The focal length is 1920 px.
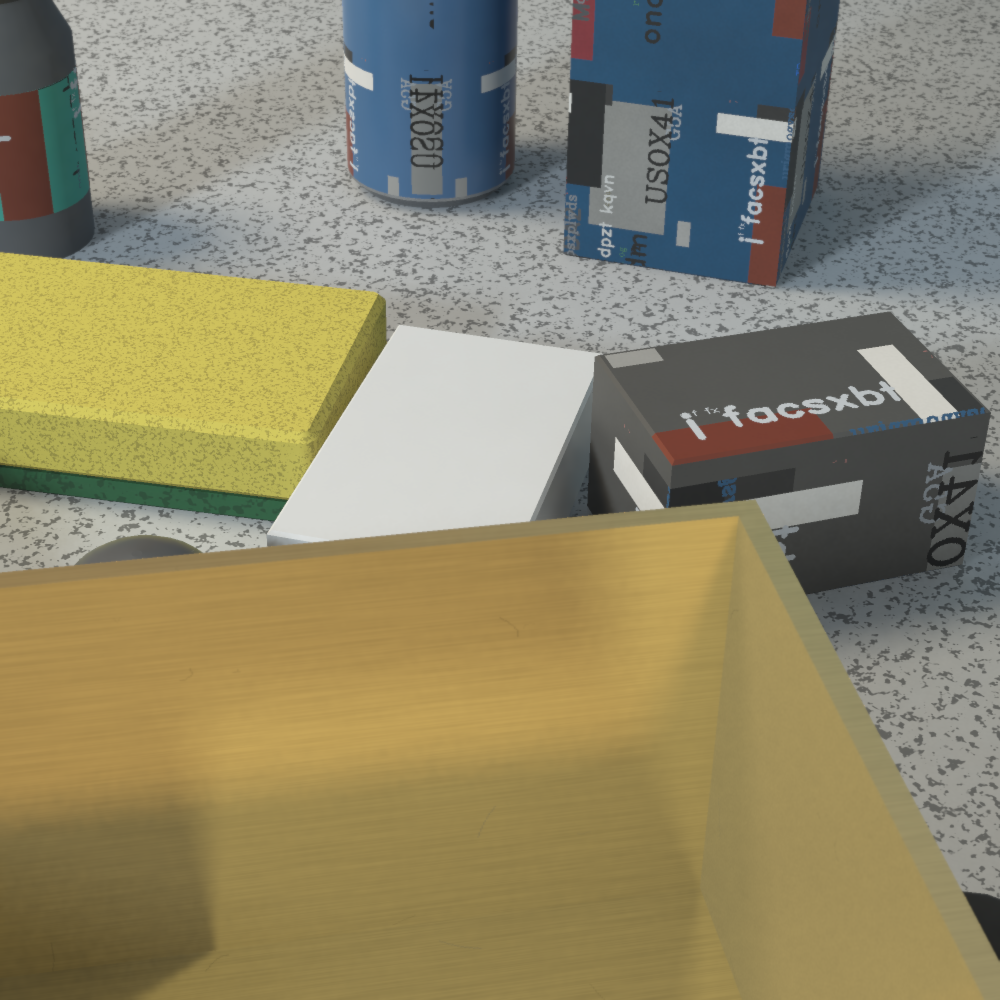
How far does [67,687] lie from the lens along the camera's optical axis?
30.0cm

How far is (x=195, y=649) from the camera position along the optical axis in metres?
0.300

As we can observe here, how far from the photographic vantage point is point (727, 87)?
524 mm

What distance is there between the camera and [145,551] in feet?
1.228

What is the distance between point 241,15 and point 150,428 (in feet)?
1.086

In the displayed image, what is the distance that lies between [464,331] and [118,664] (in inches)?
9.69

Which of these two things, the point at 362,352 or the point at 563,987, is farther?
the point at 362,352

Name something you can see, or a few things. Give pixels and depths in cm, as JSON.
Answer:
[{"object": "box", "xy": [799, 442], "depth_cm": 40.6}]

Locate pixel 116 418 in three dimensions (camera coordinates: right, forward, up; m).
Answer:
(-0.089, 0.444, 0.019)

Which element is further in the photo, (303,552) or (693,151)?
(693,151)

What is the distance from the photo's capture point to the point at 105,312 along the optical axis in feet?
1.584

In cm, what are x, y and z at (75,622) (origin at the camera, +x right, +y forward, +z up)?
(-6.5, 29.3, -1.9)

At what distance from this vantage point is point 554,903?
348 mm

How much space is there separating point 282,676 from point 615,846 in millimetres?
74

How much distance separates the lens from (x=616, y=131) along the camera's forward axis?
1.774 ft

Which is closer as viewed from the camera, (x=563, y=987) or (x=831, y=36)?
(x=563, y=987)

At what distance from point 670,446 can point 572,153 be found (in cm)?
17.1

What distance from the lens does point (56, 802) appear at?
0.313 meters
